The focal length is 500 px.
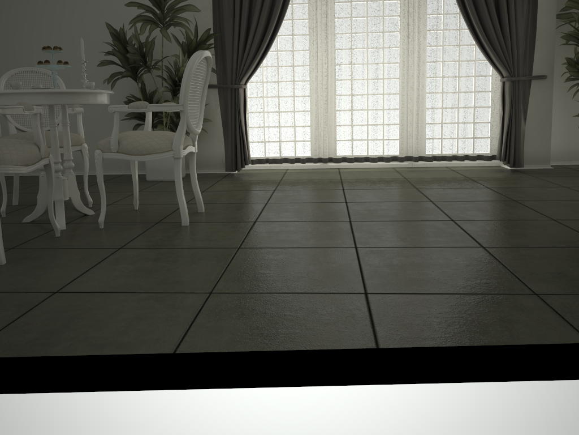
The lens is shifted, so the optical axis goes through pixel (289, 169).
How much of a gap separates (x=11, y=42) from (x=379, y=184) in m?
4.34

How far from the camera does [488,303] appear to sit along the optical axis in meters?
1.74

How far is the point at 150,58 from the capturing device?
15.6 ft

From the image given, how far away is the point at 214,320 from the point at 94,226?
172 cm

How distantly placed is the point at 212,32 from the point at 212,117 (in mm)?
911

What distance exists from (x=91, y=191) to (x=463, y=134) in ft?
12.2

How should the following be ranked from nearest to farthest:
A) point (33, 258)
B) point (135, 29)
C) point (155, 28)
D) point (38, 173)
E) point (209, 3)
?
1. point (33, 258)
2. point (135, 29)
3. point (155, 28)
4. point (209, 3)
5. point (38, 173)

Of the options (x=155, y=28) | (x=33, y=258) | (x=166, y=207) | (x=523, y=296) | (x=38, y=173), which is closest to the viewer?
(x=523, y=296)

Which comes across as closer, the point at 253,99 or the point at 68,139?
the point at 68,139

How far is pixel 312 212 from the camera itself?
3.34 m

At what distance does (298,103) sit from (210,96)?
97 cm

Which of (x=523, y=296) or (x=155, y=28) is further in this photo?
(x=155, y=28)

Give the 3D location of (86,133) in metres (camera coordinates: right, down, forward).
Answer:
(-2.28, -0.41, 5.63)

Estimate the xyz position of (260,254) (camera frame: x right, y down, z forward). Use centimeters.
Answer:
(-14, 40, 240)

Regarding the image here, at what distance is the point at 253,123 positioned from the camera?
538cm

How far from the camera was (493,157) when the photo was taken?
5.32 metres

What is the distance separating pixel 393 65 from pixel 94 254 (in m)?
3.80

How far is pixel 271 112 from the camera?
5.40m

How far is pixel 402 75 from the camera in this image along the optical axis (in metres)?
5.20

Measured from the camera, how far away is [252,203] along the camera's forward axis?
372 cm

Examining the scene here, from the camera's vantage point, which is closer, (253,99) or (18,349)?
(18,349)

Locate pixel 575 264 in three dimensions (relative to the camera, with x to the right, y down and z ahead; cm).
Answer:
(122, 40, 213)

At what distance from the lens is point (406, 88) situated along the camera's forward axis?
219 inches
